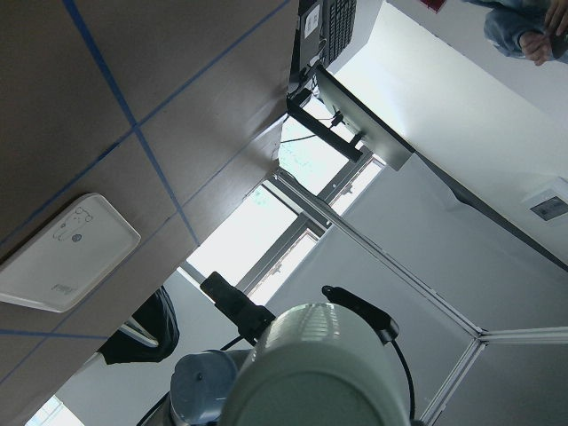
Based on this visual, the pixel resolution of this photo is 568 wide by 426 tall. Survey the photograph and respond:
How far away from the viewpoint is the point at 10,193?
1.708 ft

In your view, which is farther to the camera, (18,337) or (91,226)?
(18,337)

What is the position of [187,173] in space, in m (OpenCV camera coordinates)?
(-0.212, -0.091, 0.908)

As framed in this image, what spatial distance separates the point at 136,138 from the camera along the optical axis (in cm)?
66.0

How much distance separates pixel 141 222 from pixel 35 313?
264 millimetres

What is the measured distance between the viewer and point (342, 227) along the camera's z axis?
141.0 cm

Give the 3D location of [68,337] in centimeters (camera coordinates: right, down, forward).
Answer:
(-52.9, 30.2, 101.1)

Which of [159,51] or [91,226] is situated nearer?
[159,51]

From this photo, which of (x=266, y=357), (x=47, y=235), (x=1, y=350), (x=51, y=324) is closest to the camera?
(x=266, y=357)

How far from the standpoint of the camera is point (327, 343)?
0.360ft

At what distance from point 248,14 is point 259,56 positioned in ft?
0.441

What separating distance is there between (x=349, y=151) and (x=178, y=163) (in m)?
0.563

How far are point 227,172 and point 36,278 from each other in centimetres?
53.5

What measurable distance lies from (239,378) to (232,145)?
90.2 centimetres

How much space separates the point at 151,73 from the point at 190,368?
400mm

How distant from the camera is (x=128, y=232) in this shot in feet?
2.832

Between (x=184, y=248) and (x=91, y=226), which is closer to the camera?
(x=91, y=226)

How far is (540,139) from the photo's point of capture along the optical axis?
6.871 ft

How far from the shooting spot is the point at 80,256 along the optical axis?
77.2 cm

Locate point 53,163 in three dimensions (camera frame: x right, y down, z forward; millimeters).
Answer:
(-306, -68, 547)

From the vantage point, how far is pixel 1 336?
2.448 ft

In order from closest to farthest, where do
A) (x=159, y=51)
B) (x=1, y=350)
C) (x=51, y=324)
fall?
(x=159, y=51)
(x=1, y=350)
(x=51, y=324)

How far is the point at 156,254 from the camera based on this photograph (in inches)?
43.38
